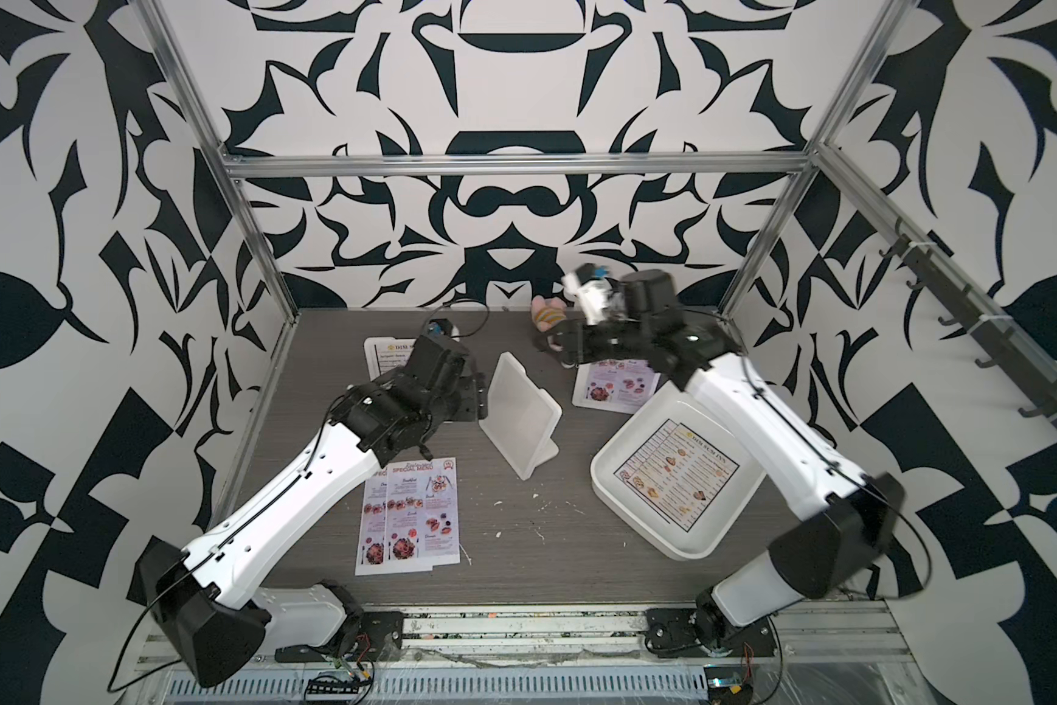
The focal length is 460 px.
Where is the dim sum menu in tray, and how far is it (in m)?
(677, 473), 0.932 m
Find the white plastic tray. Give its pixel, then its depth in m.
(665, 472), 0.939 m
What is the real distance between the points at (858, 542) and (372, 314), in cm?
109.4
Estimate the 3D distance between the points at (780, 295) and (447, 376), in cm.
89.1
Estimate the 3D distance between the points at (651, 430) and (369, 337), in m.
0.624
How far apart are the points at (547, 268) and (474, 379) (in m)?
0.609
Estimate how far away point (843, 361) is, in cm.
87.5
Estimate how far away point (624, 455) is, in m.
0.958
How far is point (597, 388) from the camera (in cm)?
100.4
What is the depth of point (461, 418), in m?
0.654
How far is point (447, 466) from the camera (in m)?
0.945
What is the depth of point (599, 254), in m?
1.155
